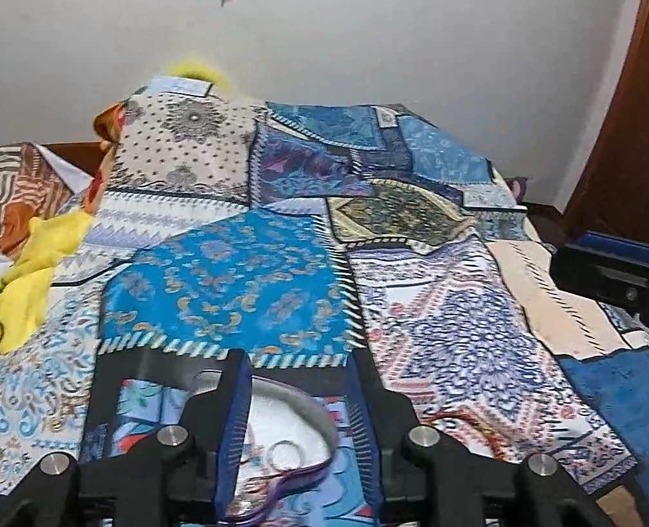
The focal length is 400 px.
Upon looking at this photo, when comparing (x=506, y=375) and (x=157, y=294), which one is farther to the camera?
(x=157, y=294)

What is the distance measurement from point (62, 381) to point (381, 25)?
1540 millimetres

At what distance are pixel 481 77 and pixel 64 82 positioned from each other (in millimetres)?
1738

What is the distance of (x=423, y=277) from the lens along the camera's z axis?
1.315 ft

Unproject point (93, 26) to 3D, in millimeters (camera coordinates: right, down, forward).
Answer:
(-812, -851, 1053)

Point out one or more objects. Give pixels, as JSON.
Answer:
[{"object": "small ring", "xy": [283, 454]}, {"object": "purple bangle", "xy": [264, 498]}]

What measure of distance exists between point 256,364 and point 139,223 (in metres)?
0.33

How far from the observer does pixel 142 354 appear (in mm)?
261

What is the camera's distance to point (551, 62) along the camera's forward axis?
5.069 feet

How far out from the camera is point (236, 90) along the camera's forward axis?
4.526 feet

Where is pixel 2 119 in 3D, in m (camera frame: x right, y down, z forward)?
(-1.281, -0.585, 1.124)

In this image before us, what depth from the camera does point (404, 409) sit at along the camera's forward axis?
0.304 feet

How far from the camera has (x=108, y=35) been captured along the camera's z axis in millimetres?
1095

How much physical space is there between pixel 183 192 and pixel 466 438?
494 millimetres

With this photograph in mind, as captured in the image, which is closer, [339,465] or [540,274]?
[339,465]

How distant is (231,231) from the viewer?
42.1 cm

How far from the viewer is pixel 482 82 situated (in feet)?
5.15

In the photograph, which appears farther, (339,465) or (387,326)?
(387,326)
